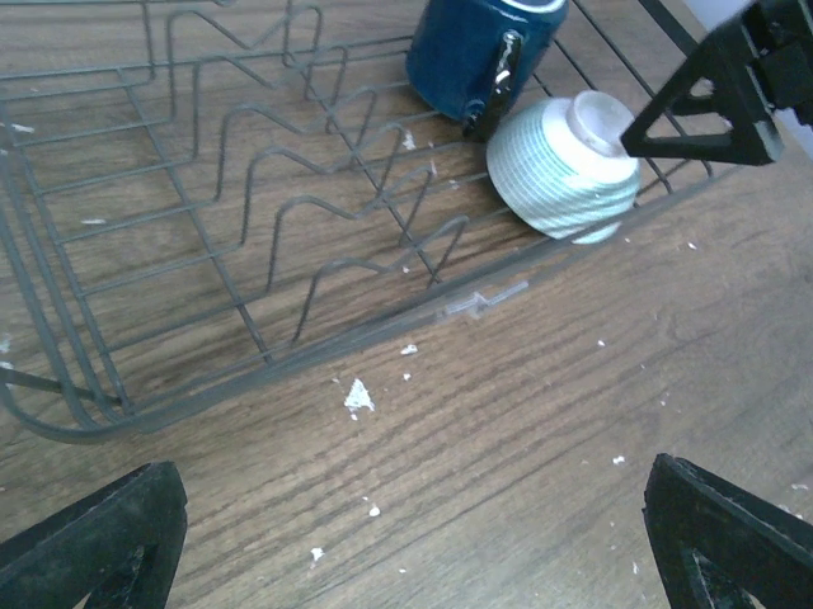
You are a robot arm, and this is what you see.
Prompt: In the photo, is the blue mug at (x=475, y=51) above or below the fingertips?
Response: Above.

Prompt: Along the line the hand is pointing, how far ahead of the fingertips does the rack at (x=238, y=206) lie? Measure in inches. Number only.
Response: 8.6

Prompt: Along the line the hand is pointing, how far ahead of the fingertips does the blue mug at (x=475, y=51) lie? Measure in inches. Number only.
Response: 10.9

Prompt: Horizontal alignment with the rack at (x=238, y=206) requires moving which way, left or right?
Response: left

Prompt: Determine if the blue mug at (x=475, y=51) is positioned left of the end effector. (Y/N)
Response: N.

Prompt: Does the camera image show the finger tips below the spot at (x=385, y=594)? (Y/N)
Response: N.

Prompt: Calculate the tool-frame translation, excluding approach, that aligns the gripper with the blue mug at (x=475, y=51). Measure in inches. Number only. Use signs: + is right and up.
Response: [1.5, 3.5]

